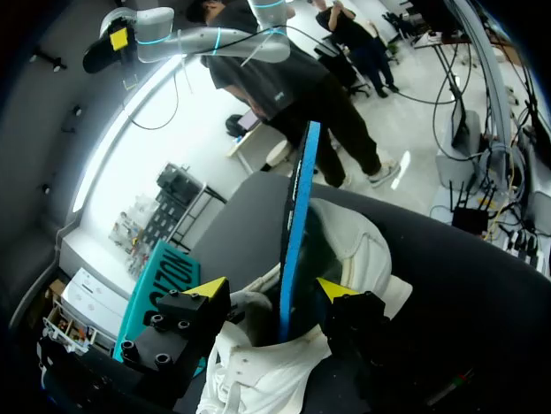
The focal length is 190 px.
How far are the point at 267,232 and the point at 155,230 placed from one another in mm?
2641

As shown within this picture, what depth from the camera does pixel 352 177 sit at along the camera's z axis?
1.472 metres

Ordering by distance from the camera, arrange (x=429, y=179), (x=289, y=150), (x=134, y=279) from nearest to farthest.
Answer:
(x=429, y=179)
(x=289, y=150)
(x=134, y=279)

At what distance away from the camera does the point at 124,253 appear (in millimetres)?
2544

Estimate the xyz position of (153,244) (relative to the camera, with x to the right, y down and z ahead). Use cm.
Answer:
(-186.5, 56.9, 237.7)

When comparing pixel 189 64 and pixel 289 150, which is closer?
pixel 289 150

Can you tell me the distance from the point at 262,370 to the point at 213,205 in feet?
9.776

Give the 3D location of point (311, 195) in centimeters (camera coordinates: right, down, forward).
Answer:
(6.9, -2.1, 34.9)

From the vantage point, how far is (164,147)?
95.66 inches

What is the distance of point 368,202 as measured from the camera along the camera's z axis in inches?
9.18

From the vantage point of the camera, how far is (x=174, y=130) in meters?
2.429

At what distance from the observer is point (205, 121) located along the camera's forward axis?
256.8 cm

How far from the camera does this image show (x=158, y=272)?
0.375 metres

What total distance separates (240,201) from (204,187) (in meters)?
2.030

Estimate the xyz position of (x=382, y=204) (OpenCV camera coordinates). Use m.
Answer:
(0.137, -0.003, 0.211)

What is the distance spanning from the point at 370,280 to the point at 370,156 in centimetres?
117.5

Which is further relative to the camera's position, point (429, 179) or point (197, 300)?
point (429, 179)

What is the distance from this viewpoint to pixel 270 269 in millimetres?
297

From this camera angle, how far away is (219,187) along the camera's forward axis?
285.8cm

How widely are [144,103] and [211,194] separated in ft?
6.446

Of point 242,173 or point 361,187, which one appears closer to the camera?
point 361,187

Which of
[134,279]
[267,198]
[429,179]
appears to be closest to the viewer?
[267,198]

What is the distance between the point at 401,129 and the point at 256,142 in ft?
6.690
